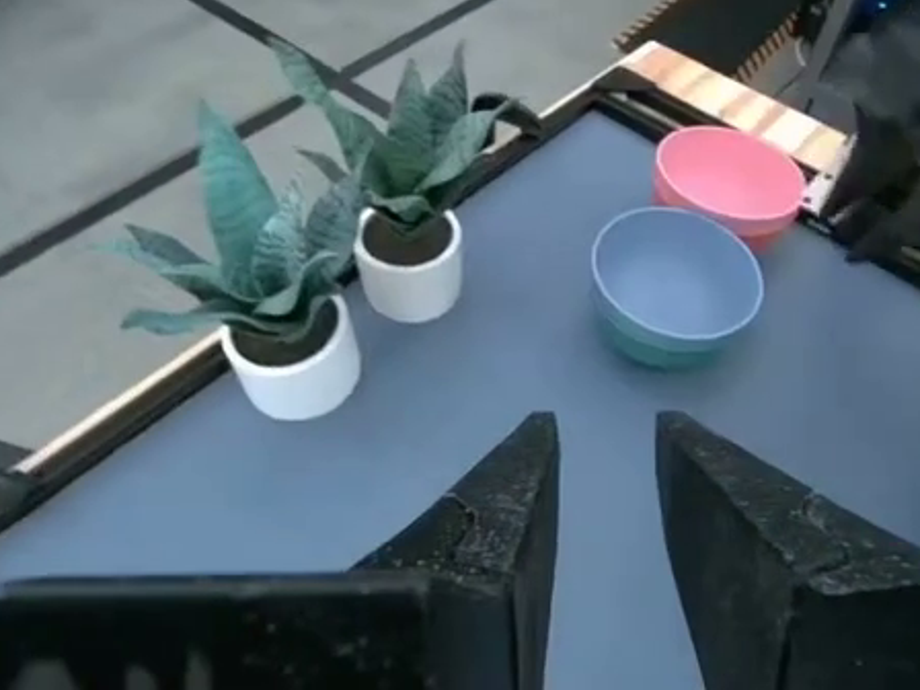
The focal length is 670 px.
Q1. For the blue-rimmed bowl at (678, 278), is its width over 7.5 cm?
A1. yes

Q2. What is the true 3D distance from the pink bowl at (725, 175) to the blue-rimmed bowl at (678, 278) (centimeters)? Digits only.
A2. 15.0

